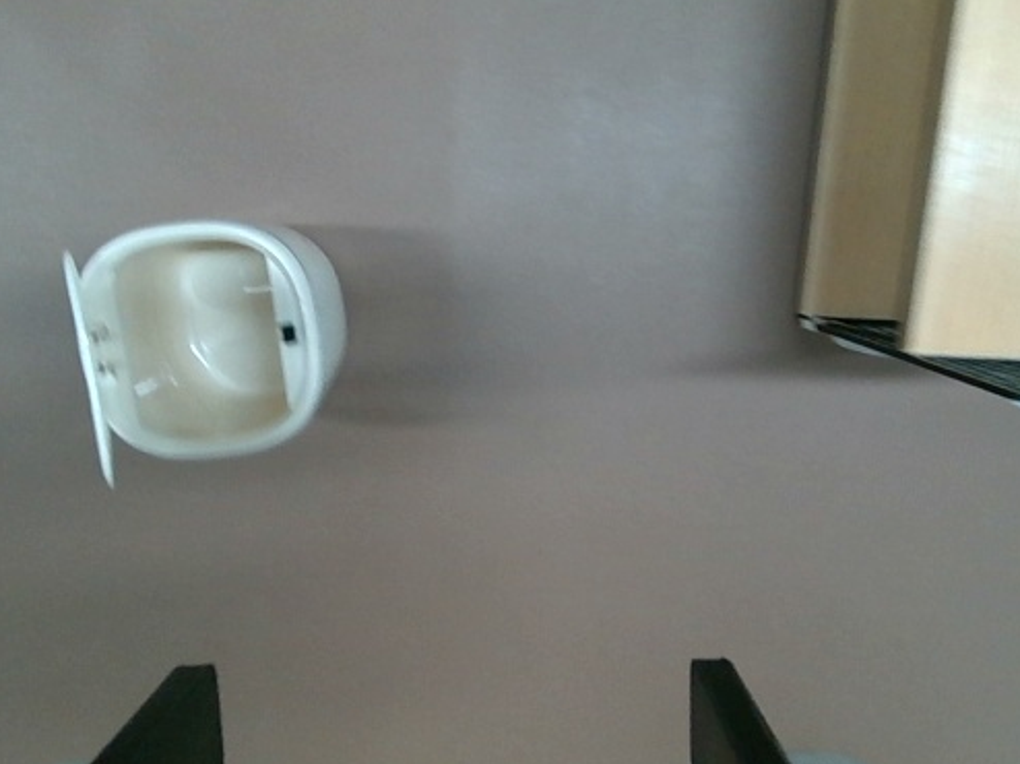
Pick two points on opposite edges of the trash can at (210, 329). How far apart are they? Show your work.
Real size ≈ 13.2 cm
Opposite edges: (191, 221), (234, 454)
Size in pixels = sqrt((234 - 191)^2 + (454 - 221)^2) = 237 px
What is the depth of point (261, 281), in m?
0.520
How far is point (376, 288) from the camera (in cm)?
57.2
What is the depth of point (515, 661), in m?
0.644
